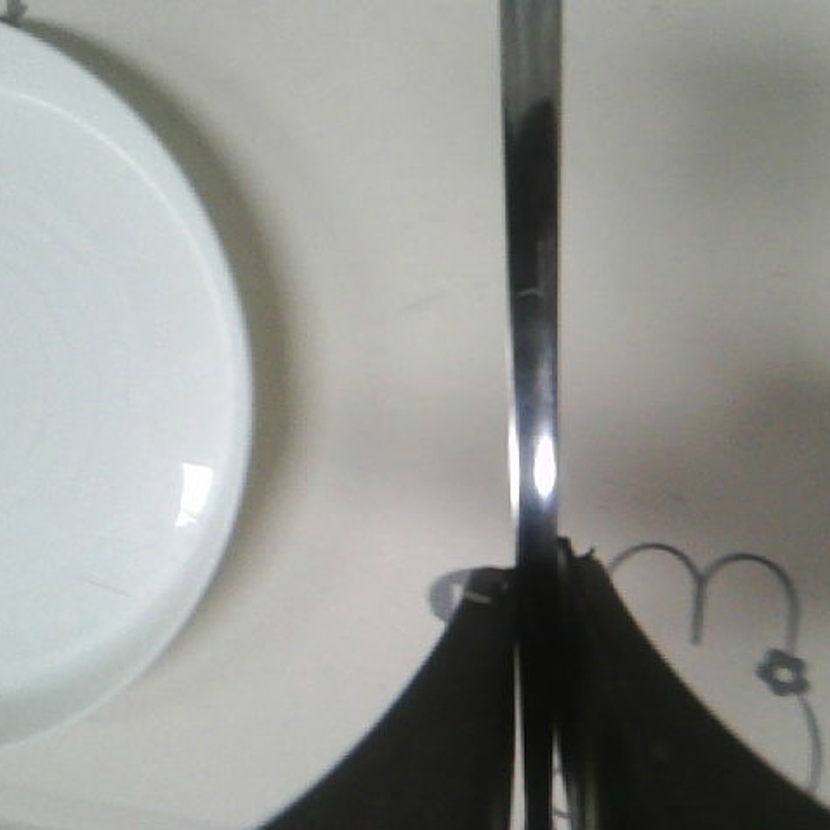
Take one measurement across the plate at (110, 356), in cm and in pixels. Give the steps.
True size ≈ 13.9 cm
Opposite edges: (111, 94), (111, 695)
Size in pixels = 695 − 94 = 601 px
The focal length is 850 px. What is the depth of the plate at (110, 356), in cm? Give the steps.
Distance = focal length × true size / size in pixels = 850 × 13.9 / 601 = 19.7 cm
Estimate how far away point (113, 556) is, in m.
0.217
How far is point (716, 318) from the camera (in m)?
0.204
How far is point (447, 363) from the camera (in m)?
0.210
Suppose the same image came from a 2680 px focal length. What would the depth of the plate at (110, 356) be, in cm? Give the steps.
Distance = focal length × true size / size in pixels = 2680 × 13.9 / 601 = 62.0 cm
